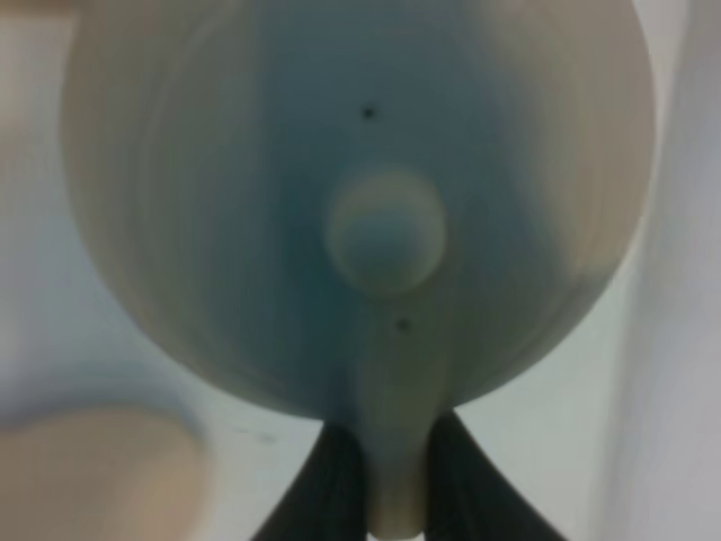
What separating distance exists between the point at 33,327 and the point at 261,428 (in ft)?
0.401

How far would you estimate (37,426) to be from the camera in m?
0.243

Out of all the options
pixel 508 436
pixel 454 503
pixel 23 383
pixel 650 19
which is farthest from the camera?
pixel 508 436

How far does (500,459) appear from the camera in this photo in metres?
0.499

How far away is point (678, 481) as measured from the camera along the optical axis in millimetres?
647

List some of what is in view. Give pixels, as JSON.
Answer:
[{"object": "brown teapot", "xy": [361, 170]}]

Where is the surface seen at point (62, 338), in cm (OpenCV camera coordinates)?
(-10.0, 2.3, 23.1)

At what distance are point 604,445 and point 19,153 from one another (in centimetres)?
56.1

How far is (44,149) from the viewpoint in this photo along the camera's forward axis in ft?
0.648

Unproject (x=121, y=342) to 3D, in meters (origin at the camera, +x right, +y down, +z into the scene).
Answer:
(-0.086, 0.025, 0.245)

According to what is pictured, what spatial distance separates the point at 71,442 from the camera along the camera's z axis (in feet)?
0.837

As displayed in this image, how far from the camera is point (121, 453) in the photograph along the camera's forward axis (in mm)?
272

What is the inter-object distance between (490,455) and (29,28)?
15.80 inches

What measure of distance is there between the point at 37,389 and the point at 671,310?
473 millimetres

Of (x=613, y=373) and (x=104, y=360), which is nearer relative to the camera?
(x=104, y=360)

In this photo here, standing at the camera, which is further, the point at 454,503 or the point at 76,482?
the point at 76,482

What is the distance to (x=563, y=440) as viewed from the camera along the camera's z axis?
0.551 metres

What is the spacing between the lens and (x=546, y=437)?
0.528m
